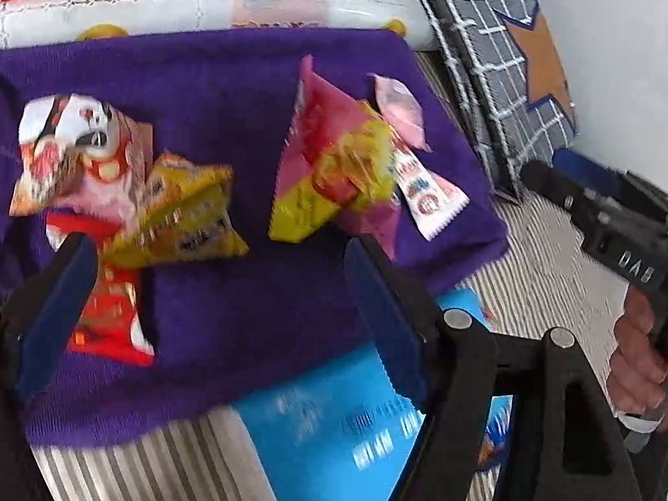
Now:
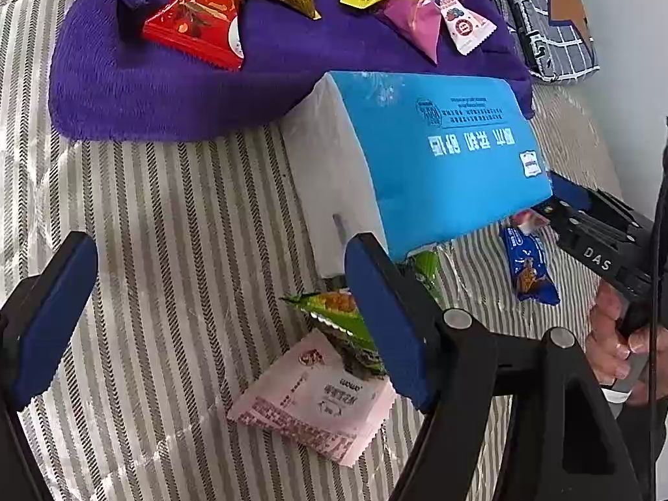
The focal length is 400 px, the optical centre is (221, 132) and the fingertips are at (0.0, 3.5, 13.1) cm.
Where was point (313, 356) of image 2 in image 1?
out of view
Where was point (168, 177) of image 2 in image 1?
[104, 482]
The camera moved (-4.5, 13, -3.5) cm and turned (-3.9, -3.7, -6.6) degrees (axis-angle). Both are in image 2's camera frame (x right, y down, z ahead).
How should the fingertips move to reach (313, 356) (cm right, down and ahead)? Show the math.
Match in image 1: out of view, so can't triangulate
Depth by eye ≈ 14.7 cm
Right of the camera ≈ 3.9 cm
Down from the camera ≈ 9.5 cm
Offset = (right, down, depth) - fingertips = (3.9, 9.5, 14.7) - (0.0, 3.5, 13.1) = (3.9, 6.0, 1.6) cm
Between the fingers? no
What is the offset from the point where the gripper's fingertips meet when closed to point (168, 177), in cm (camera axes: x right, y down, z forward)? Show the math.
Match in image 1: (104, 482)
Lens distortion: too large to triangulate
Depth by eye ≈ 18.9 cm
Right of the camera = (x - centre x) · depth / focal length = (168 - 221) · 18.9 / 400 = -2.5 cm
Down from the camera = (y - centre y) · depth / focal length = (177 - 132) · 18.9 / 400 = 2.1 cm
Offset = (right, down, depth) - fingertips = (-2.5, 2.1, 18.9) - (0.0, 3.5, 13.1) = (-2.5, -1.4, 5.8) cm
Between the fingers? no
